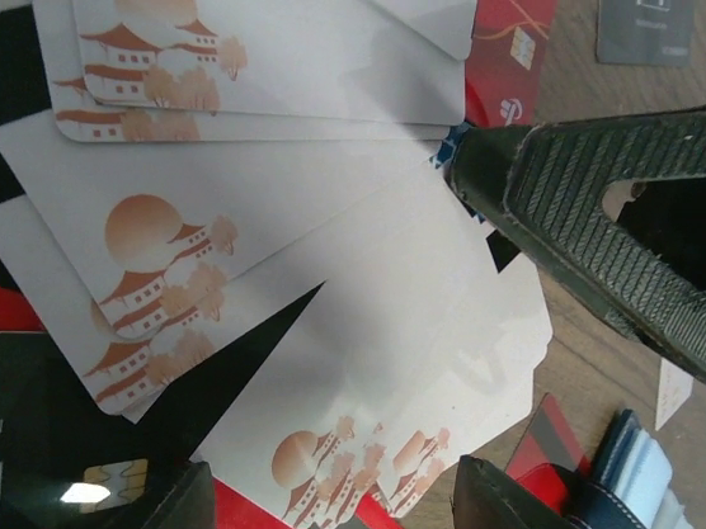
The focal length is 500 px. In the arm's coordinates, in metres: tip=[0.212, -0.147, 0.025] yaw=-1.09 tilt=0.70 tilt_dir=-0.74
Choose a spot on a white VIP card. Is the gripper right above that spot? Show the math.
White VIP card: pixel (324, 60)
Going straight down, the gripper lands at: (285, 456)
Gap right in the image ≈ 0.012 m
Gap up in the image ≈ 0.082 m
Image right, in the arm's axes = (cos(yaw), sin(yaw)) = (cos(-1.09), sin(-1.09)) = (0.462, -0.887)
Image up, in the arm's axes = (-sin(yaw), cos(yaw)) = (0.887, 0.462)
Move = gap right × image right + gap up × image up = 0.012 × (0.462, -0.887) + 0.082 × (0.887, 0.462) = (0.078, 0.027) m
New position = tip + move = (0.212, -0.147) + (0.078, 0.027) = (0.290, -0.120) m
Length of the move = √(0.078² + 0.027²) = 0.083 m
Lined up (within 0.02 m)? 0.083 ≥ 0.02, so no
